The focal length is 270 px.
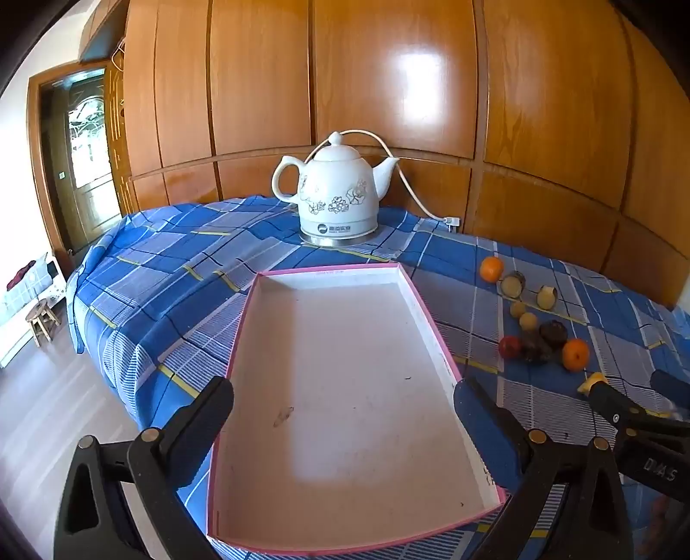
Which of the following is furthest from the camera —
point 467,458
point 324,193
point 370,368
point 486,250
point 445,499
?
point 486,250

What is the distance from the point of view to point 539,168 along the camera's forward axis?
38.5 cm

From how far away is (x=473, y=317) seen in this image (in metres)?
0.303

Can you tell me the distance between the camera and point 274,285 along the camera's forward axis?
0.337 m

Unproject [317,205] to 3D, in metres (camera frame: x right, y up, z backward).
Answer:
(-0.043, 0.159, -0.424)

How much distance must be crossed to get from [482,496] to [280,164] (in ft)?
1.778

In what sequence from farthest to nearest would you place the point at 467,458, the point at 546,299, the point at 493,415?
the point at 546,299
the point at 467,458
the point at 493,415

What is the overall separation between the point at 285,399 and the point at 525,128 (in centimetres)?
61.7

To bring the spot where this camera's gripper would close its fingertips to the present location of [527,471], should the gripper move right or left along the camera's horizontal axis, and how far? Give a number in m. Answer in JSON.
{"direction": "right", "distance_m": 0.051}

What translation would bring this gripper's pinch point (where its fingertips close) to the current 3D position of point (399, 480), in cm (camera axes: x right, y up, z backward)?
(4.1, -9.4, -2.3)

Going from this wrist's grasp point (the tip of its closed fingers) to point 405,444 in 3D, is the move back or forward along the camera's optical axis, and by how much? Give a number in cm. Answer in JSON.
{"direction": "forward", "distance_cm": 4.7}

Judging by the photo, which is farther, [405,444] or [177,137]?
[177,137]

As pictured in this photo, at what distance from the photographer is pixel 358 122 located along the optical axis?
0.502 m

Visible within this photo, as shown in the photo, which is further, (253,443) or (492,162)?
(492,162)

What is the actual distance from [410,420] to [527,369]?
153 millimetres

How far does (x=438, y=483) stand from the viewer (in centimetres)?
14.9

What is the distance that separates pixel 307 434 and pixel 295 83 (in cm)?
71.6

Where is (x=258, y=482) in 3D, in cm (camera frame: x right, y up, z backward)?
(-6.1, -13.2, -15.1)

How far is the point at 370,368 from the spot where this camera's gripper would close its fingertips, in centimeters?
11.6

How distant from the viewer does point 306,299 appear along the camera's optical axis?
0.328 m

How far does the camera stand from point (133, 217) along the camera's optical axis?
637 mm

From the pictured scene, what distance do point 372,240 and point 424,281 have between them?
0.155m

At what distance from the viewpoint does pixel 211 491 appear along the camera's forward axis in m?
0.121

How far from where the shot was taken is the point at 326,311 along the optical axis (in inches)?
12.19

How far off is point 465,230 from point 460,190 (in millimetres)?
95

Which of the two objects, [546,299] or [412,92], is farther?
[412,92]

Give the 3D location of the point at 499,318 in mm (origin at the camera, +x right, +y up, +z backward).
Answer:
(204, -23, -302)
